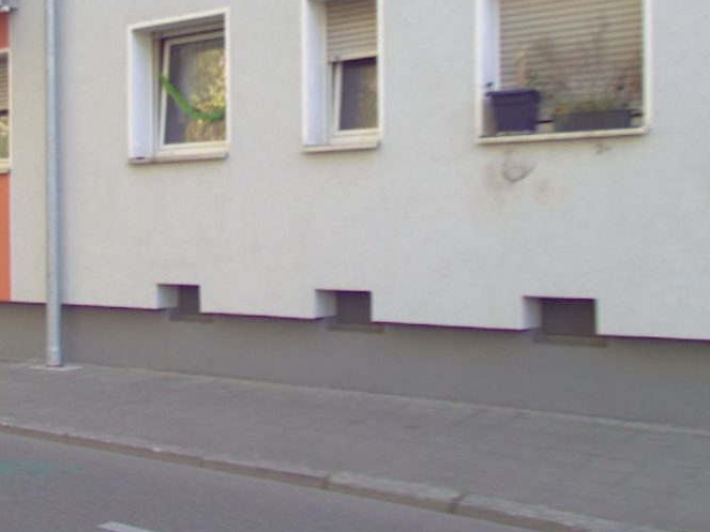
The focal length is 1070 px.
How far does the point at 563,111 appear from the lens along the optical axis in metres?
8.22

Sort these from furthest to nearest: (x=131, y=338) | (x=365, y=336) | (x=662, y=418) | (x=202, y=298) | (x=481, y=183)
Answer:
1. (x=131, y=338)
2. (x=202, y=298)
3. (x=365, y=336)
4. (x=481, y=183)
5. (x=662, y=418)

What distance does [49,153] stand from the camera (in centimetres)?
1074

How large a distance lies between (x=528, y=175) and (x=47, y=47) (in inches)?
219

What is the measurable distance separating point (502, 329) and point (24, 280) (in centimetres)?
550

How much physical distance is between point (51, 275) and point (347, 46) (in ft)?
12.7

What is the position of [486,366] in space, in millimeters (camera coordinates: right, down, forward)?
(1000, 764, 8734)

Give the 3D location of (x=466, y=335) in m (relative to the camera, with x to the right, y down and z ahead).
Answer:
(0.85, 0.53, 8.82)

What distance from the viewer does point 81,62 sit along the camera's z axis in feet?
35.3

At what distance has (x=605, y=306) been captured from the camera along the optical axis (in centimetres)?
802

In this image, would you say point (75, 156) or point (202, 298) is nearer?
point (202, 298)

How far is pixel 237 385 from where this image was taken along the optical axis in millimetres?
9732

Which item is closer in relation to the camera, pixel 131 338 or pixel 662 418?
pixel 662 418

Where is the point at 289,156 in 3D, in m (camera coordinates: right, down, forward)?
(-0.59, -0.94, 9.41)

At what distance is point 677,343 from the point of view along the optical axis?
796 cm

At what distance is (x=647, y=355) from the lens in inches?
319

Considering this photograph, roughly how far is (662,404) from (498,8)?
3.17 m

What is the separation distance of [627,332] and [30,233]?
20.9 ft

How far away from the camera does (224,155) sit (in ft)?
32.1

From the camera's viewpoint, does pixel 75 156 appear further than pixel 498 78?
Yes

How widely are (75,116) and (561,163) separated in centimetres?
523

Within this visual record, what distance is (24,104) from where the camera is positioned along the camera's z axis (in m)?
11.3

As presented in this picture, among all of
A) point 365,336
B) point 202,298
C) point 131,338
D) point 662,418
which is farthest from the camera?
point 131,338
